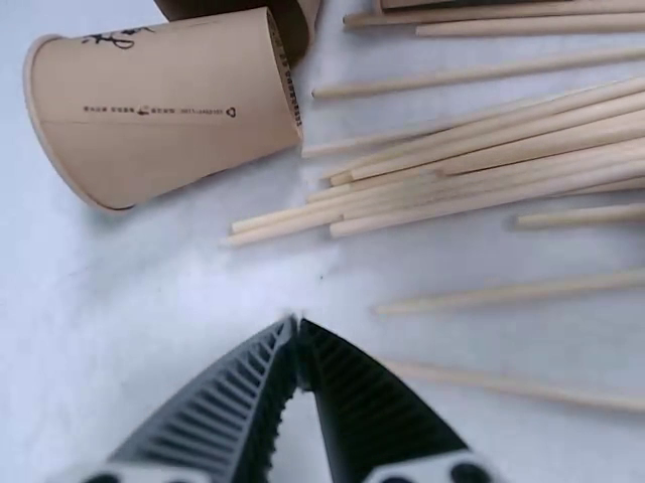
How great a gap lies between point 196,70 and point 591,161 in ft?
0.457

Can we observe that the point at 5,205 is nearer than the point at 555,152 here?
No

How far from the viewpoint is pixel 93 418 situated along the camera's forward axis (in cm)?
18.8

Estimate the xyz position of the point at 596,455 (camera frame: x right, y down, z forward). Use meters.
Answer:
(0.081, 0.063, 0.134)

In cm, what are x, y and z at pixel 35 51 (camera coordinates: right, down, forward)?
(-9.7, -6.5, 15.4)

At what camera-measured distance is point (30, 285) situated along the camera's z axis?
0.223m

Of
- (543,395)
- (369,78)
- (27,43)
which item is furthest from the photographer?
(27,43)

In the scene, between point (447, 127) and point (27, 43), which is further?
point (27, 43)

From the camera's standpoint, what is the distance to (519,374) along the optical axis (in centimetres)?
14.7

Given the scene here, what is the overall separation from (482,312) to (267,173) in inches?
4.18

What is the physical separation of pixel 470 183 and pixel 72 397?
7.33 inches

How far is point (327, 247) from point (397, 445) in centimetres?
10.3

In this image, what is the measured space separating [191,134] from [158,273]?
7.1 cm

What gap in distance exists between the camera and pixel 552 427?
140mm

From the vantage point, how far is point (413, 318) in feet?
0.532

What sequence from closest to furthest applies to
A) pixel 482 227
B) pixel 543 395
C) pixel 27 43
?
pixel 543 395
pixel 482 227
pixel 27 43

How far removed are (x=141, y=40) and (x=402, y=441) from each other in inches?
5.78

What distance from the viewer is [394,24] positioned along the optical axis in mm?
205

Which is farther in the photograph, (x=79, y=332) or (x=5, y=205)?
(x=5, y=205)

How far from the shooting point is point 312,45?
215mm

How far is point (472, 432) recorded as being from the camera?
14.6 cm

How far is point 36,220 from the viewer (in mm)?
236

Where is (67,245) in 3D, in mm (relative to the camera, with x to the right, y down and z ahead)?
(-125, 1, 224)
